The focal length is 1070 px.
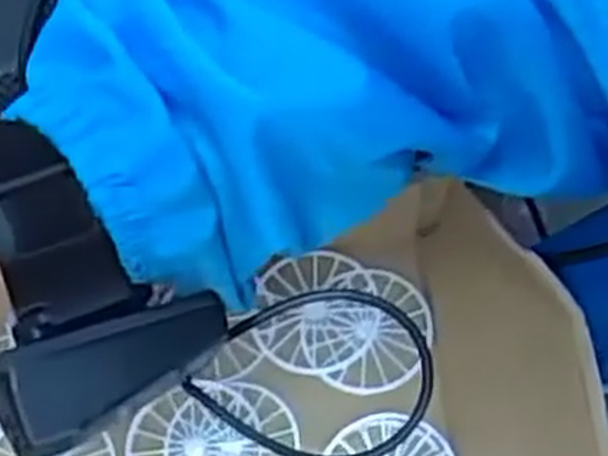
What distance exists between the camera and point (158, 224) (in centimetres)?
30.7

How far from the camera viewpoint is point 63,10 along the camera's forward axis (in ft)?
1.01

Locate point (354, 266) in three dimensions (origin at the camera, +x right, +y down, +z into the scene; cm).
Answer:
(2.0, 1.5, 42.1)

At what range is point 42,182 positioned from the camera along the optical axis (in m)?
0.30

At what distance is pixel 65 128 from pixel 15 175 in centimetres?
1.9

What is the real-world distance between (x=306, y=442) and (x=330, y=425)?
1.1 centimetres

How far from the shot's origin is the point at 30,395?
0.30 m

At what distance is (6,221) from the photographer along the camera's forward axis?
29.7 centimetres

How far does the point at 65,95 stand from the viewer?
0.31m

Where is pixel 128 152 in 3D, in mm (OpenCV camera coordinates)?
(-49, -21, 300)

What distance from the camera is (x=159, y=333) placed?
1.058 feet

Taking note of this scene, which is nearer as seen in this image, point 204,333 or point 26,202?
point 26,202

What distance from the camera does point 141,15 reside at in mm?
305

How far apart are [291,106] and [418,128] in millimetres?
42

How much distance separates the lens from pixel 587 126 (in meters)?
0.33

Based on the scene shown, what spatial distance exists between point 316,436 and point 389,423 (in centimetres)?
2.8

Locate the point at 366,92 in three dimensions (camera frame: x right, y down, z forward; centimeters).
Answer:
(1.7, -3.8, 29.9)

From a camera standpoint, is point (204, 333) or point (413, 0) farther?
point (204, 333)

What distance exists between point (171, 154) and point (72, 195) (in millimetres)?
31

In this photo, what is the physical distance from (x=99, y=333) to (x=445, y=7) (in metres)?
0.14
